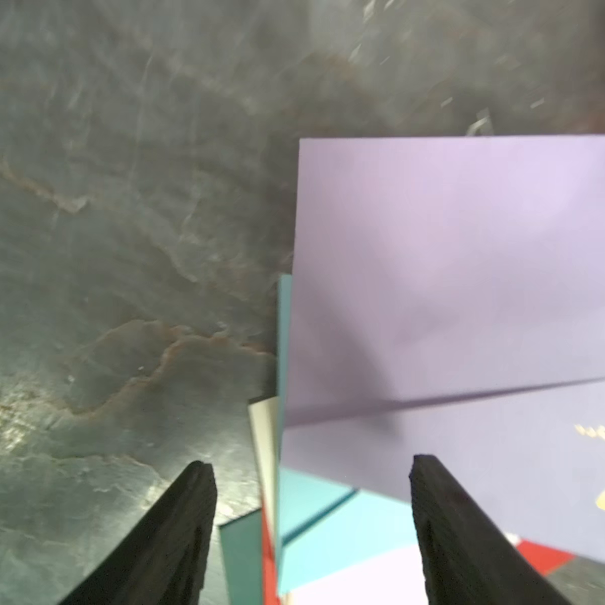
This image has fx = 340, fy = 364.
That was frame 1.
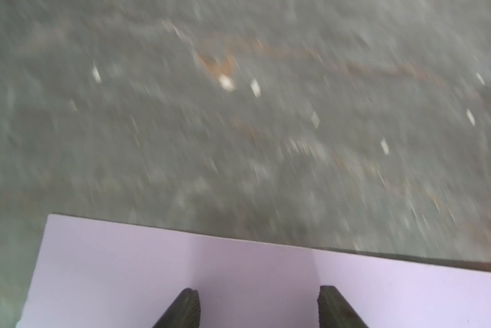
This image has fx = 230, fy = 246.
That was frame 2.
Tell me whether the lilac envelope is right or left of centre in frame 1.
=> right
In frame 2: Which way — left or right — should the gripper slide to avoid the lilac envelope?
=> right
